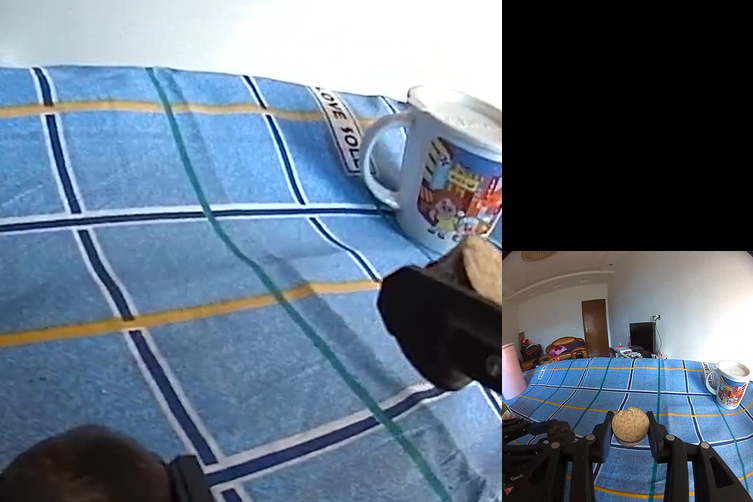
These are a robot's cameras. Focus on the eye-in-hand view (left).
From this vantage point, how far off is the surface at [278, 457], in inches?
It's 7.6 inches away.
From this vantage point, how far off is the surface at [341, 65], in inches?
It's 44.4 inches away.
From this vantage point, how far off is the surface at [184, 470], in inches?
It's 4.3 inches away.
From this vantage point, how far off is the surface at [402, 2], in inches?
It's 40.4 inches away.
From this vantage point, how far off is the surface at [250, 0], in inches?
It's 45.0 inches away.
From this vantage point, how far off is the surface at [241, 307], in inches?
It's 10.4 inches away.
